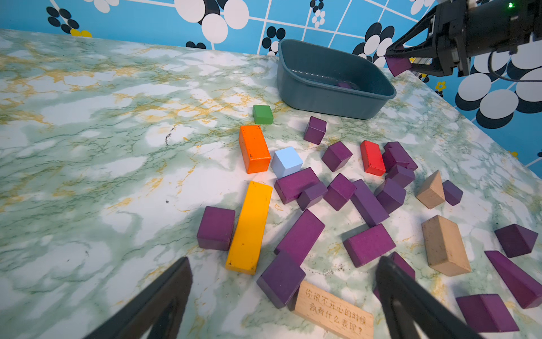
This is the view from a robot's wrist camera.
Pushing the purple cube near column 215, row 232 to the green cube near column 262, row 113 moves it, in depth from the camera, farther
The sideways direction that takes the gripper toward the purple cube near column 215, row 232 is left.
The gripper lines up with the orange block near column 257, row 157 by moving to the left.
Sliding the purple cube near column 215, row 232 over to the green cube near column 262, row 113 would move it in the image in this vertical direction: up.
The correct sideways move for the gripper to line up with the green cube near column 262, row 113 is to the left.
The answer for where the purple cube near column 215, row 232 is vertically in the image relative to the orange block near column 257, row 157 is down.
